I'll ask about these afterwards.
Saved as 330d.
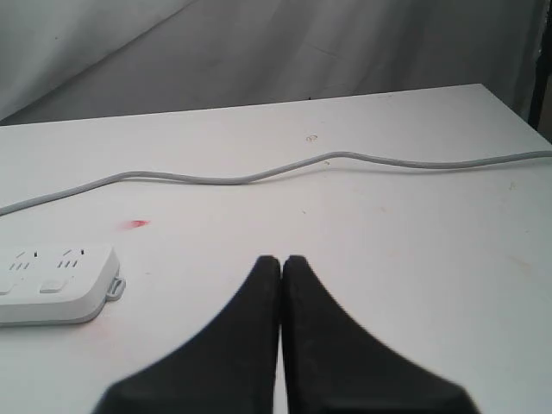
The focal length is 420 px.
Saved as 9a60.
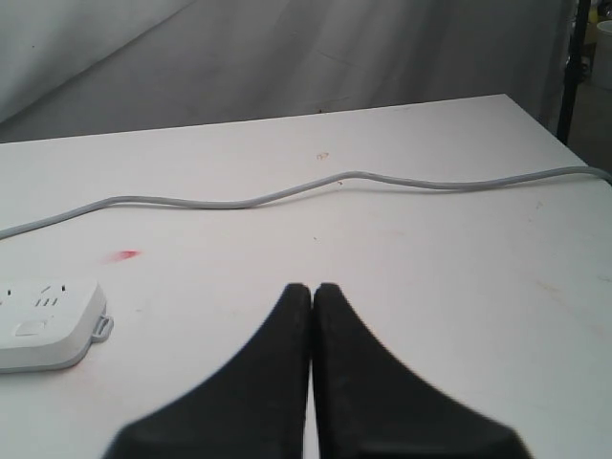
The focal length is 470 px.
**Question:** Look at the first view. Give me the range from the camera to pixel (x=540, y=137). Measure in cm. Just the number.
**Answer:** 51.8

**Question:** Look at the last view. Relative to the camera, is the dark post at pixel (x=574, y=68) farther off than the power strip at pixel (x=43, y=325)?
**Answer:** Yes.

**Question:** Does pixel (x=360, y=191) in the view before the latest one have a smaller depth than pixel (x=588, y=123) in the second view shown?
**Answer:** Yes.

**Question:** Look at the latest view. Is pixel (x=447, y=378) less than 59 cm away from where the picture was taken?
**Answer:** Yes.

